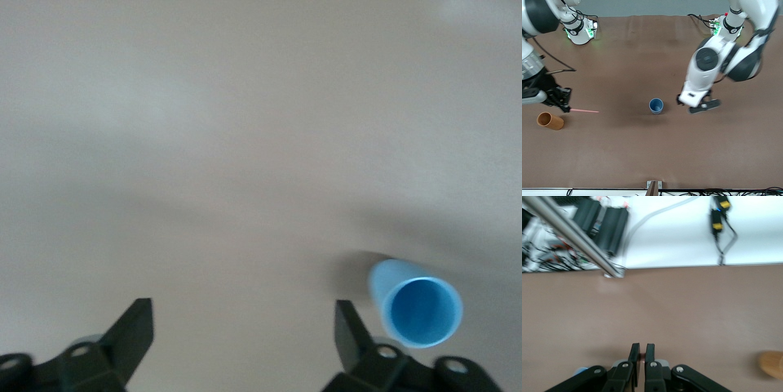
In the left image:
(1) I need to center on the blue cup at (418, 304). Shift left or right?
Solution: Looks like right.
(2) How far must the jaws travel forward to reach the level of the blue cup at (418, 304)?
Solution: Looks like 209 mm.
